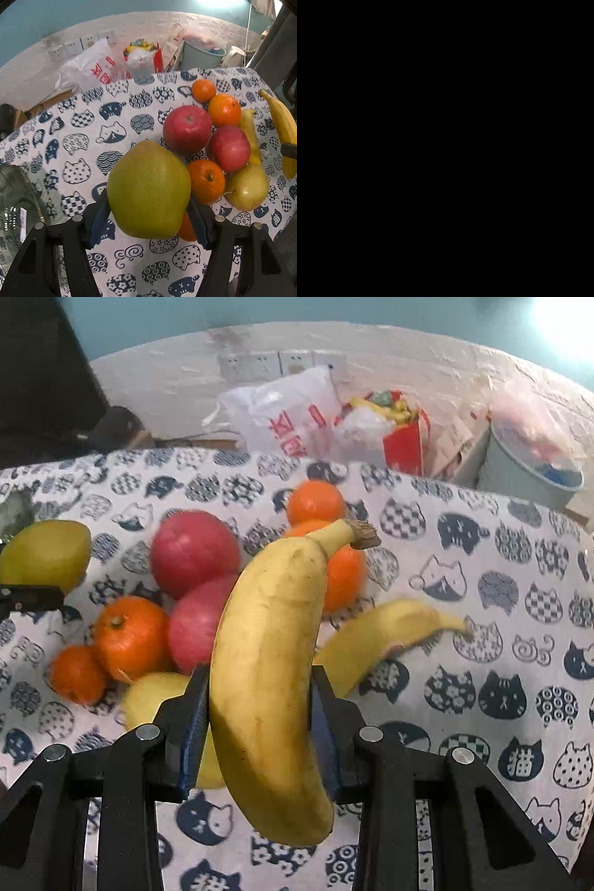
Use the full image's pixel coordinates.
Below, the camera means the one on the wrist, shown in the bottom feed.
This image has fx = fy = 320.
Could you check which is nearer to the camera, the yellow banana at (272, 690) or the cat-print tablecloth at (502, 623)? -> The yellow banana.
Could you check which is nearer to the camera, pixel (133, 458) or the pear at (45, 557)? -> The pear at (45, 557).
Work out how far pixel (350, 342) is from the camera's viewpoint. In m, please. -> Estimated at 0.537 metres.
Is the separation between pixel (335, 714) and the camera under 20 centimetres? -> yes
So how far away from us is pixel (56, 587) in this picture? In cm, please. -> Maybe 16.8 centimetres.
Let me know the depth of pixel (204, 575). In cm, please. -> Depth: 21.1 centimetres.
